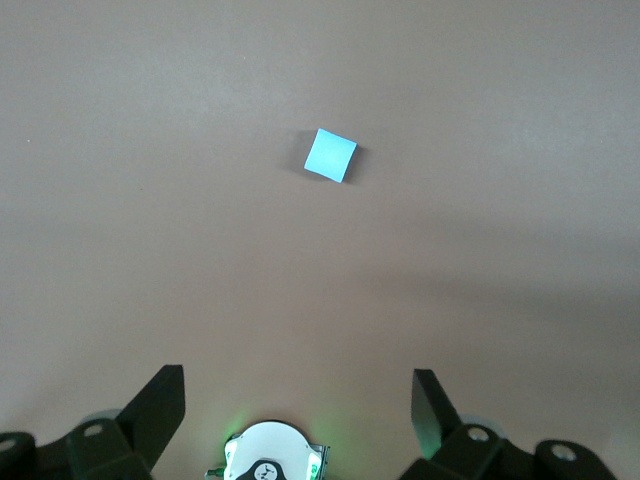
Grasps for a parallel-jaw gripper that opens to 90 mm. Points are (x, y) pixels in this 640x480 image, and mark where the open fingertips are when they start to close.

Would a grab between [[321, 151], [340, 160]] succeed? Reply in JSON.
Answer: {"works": false, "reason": "too_narrow"}

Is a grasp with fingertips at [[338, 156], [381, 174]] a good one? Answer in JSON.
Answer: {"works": false, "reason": "finger_hits_object"}

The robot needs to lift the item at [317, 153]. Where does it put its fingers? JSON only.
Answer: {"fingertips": [[307, 146], [354, 165]]}

